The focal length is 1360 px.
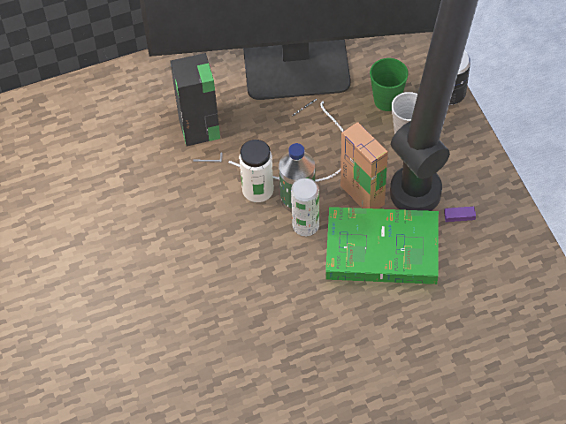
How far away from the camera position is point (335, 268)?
2.61 meters

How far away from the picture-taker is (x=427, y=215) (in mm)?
2670

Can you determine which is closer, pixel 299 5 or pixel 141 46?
pixel 299 5

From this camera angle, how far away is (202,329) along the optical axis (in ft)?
8.47

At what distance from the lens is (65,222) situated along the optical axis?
8.932 ft

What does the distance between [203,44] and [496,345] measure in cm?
86.8

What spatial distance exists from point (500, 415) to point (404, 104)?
0.68 m

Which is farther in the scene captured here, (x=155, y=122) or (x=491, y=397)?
(x=155, y=122)

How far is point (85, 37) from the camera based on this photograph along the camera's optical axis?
317.5cm

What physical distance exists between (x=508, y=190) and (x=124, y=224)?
30.35 inches

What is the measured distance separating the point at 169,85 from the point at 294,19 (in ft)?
1.03

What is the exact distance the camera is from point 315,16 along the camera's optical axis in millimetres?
2786

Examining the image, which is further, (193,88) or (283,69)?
(283,69)

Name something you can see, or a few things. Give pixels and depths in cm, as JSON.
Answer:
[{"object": "box", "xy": [363, 167], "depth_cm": 259.9}, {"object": "monitor", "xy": [282, 36], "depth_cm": 283.1}]

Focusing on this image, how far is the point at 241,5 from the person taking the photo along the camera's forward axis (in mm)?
2739

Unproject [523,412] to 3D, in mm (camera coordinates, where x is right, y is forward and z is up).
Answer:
(437, 2475, -364)

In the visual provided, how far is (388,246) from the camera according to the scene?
263.5 cm

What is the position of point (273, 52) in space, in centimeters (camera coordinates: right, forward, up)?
(-2.0, 293.1, 34.3)
